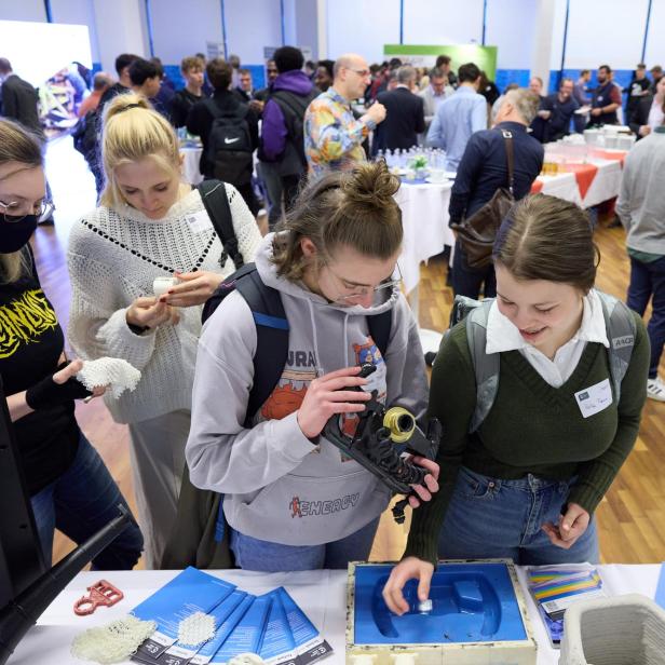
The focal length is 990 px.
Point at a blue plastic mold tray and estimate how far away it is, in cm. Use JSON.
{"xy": [450, 611], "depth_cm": 189.7}
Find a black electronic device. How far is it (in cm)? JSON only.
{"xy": [388, 444], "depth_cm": 180.7}
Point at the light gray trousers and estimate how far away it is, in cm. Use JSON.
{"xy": [158, 476], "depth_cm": 282.6}
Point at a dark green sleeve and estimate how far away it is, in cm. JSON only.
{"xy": [453, 438], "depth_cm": 207.1}
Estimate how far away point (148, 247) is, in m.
2.52
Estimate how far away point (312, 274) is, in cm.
197.0
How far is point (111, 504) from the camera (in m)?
2.50
